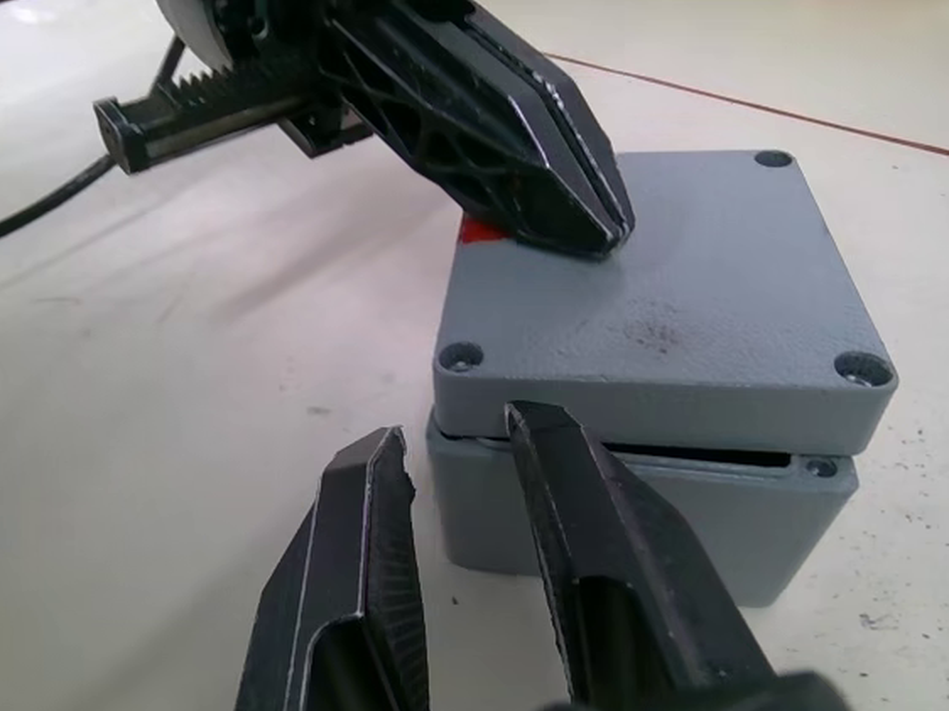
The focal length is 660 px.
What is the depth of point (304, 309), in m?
0.21
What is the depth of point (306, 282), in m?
0.22
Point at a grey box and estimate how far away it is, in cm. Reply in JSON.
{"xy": [721, 333], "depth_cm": 10.6}
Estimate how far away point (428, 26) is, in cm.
12.2
